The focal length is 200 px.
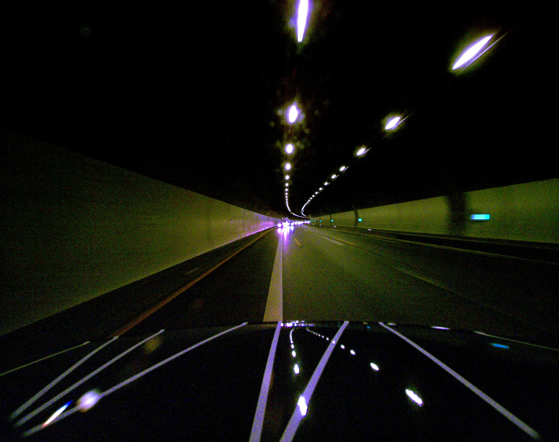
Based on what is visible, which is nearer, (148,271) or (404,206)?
(148,271)

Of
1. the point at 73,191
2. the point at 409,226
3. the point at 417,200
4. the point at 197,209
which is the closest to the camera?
the point at 73,191

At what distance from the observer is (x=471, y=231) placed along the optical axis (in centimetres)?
1293

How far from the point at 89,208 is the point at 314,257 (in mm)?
7692

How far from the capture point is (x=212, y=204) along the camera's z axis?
37.5ft

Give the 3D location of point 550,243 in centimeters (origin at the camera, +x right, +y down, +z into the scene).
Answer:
(1245, 94, 906)

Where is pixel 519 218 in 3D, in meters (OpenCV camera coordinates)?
(12.63, -0.24, 10.37)

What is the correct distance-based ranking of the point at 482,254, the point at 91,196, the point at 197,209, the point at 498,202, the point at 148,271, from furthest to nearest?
the point at 498,202 > the point at 197,209 > the point at 482,254 > the point at 148,271 > the point at 91,196

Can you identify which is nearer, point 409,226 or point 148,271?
point 148,271

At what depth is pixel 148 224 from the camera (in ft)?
20.5

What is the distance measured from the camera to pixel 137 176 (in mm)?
5457

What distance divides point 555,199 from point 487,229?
3.28m

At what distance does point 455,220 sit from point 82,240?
775 inches

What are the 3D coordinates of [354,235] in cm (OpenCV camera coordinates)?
(748, 122, 1982)

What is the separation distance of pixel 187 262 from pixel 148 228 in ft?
8.03

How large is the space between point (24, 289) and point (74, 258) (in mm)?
882

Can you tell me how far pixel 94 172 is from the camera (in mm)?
4271

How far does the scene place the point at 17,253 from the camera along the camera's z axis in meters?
3.15

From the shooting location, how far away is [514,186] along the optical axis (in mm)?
10351

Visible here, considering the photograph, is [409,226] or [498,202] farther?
[409,226]

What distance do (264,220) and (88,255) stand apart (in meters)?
37.8

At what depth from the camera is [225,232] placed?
1434 cm

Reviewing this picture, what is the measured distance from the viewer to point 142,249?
592cm
